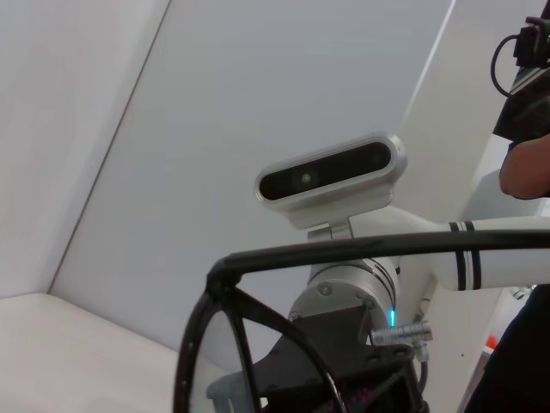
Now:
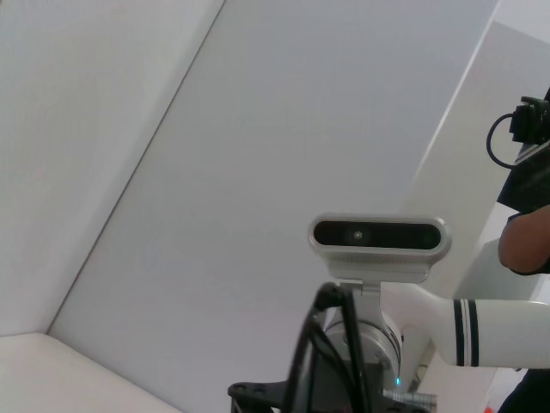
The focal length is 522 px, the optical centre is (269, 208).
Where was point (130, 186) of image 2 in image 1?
[116, 140]
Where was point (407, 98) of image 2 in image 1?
[396, 26]
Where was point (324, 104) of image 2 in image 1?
[310, 39]
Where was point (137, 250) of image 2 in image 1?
[129, 205]
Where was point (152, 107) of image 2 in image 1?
[131, 55]
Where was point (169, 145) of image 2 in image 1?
[153, 95]
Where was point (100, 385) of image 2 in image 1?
[106, 338]
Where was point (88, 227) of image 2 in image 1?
[77, 184]
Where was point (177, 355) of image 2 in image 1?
[179, 305]
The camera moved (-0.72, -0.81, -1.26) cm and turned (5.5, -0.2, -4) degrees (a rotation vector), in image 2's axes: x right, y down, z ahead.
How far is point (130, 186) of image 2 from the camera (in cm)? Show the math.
Match in image 1: (116, 140)
Lens distortion: small
Corrected for the turn = (116, 140) rotated by (-5.5, 0.2, 4) degrees = (123, 180)
Shift in x = 123 - 130 = -7 px, too small to triangulate
Depth ≈ 81.3 cm
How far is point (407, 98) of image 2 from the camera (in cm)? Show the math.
Match in image 1: (396, 26)
Lens distortion: small
Corrected for the turn = (396, 26) rotated by (-5.5, 0.2, 4) degrees = (405, 89)
Shift in y = 89 - 98 = -9 px, too small to triangulate
Depth ≈ 79.4 cm
